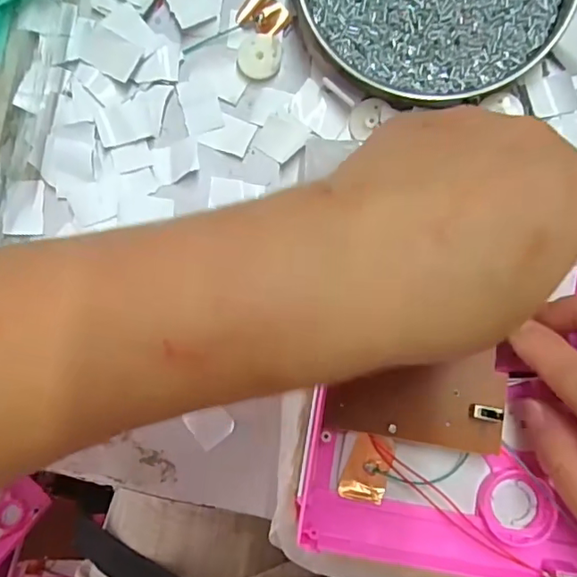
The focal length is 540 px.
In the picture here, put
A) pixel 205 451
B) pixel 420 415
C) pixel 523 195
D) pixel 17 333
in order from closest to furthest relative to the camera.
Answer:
pixel 17 333, pixel 523 195, pixel 420 415, pixel 205 451

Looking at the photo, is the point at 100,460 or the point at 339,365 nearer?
the point at 339,365

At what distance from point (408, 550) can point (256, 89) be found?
0.776ft

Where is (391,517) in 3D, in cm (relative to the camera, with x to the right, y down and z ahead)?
(4.5, 10.0, 23.5)

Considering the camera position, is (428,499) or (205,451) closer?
(428,499)

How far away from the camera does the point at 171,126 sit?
0.287m

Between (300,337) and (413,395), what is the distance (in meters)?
0.123

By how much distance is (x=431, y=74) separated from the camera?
27.0cm

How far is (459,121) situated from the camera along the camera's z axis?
168mm

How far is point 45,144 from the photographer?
0.925 ft

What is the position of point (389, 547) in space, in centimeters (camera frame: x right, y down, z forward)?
(4.4, 11.2, 23.4)

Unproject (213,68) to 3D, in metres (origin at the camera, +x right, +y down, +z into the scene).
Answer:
(-0.040, -0.118, 0.287)

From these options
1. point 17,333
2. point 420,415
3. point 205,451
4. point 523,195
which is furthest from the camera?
point 205,451

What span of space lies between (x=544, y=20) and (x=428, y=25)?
5.5 cm

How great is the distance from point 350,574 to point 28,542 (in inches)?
20.98

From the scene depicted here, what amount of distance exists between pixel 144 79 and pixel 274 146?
79mm

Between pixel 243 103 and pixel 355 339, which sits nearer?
pixel 355 339

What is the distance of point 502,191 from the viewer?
0.149 m

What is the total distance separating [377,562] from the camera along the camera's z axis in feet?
0.769

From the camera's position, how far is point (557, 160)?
0.516 ft

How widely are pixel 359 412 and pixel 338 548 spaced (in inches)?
2.37

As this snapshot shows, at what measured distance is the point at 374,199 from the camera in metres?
0.144

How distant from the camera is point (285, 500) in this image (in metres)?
0.234
